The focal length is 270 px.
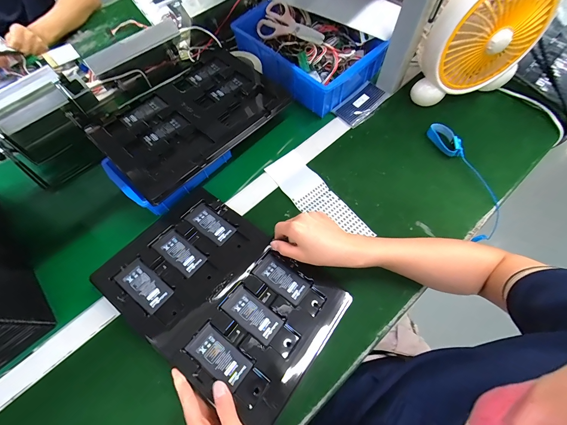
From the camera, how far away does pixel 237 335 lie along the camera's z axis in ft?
1.265

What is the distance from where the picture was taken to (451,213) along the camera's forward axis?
0.488 m

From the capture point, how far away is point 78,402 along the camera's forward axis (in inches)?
15.28

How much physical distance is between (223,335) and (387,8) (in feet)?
2.034

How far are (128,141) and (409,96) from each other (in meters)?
0.556

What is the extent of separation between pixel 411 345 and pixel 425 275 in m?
0.211

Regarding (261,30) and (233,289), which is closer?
(233,289)

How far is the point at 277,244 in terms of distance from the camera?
0.424 meters

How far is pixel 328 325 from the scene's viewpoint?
0.393m

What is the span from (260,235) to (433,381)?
0.306 m

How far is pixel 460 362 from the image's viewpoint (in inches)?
9.87

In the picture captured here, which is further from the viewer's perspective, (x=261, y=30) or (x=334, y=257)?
(x=261, y=30)

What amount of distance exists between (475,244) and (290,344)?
30.5cm

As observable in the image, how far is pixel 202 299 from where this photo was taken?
16.00 inches

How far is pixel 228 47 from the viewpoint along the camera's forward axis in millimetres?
651

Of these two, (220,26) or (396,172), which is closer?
(396,172)

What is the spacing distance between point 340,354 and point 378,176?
1.028 feet

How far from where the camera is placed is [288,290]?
0.423 m

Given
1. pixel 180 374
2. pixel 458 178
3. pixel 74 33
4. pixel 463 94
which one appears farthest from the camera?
pixel 74 33

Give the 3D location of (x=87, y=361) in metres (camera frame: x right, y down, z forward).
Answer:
(-0.295, 0.224, 0.409)

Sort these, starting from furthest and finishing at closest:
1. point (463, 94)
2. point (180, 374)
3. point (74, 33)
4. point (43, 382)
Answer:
point (74, 33) → point (463, 94) → point (43, 382) → point (180, 374)

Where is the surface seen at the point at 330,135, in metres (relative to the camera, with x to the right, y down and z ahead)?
(0.094, -0.155, 0.547)

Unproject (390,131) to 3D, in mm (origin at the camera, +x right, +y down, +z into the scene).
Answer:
(220, -166, 559)
